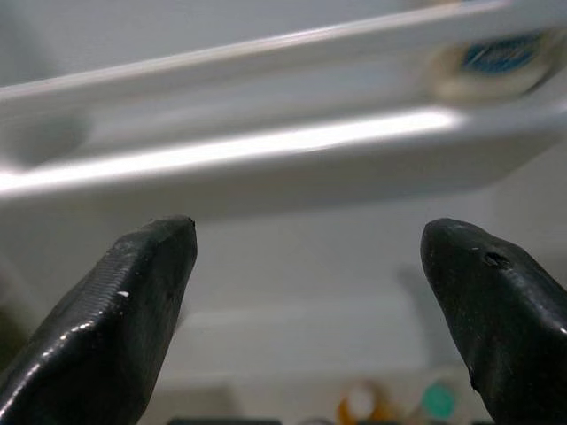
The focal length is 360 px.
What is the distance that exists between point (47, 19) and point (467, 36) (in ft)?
0.765

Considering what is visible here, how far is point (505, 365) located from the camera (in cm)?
6.7

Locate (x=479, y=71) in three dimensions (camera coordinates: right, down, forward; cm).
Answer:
(9.1, -6.8, 16.9)

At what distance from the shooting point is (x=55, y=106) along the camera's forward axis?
180mm

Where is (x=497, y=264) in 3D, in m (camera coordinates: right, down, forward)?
(0.041, 0.010, 0.070)

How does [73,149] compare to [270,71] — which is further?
[73,149]

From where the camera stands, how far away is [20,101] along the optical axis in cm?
17.7

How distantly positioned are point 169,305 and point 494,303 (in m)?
0.068

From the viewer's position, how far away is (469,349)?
0.260ft

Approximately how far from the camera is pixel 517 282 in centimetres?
6.5

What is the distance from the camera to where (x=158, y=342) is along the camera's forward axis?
0.075 meters

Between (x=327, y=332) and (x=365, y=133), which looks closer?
(x=365, y=133)

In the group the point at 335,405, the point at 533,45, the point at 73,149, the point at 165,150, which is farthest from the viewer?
the point at 335,405

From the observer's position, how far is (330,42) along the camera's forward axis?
150 mm

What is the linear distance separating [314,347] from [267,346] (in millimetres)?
44

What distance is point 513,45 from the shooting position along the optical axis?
15.9 cm

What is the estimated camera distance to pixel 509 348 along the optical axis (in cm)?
6.6

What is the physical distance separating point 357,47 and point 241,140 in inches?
3.01

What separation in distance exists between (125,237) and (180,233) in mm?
14

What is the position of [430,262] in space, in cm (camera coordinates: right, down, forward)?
(3.9, 1.3, 9.8)

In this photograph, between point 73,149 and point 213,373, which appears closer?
point 73,149

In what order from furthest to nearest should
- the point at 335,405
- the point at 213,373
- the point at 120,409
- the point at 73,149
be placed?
the point at 335,405 → the point at 213,373 → the point at 73,149 → the point at 120,409

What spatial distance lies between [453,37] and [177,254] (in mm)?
143
